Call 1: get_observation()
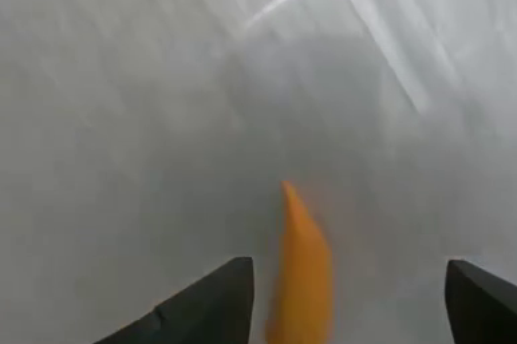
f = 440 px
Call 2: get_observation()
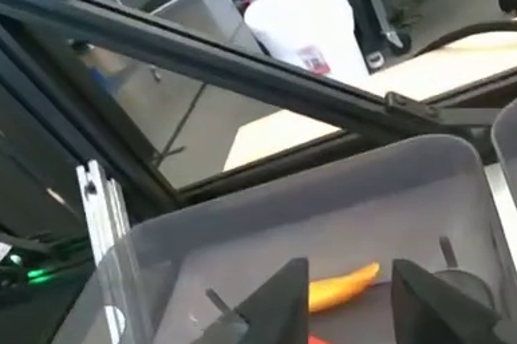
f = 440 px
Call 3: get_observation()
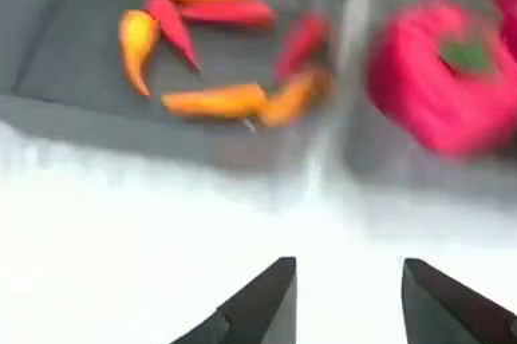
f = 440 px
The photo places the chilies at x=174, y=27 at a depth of 27 centimetres.
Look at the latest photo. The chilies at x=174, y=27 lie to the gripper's left.
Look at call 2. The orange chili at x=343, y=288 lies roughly 13 centimetres from the fingertips.
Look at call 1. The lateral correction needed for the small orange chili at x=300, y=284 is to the left.
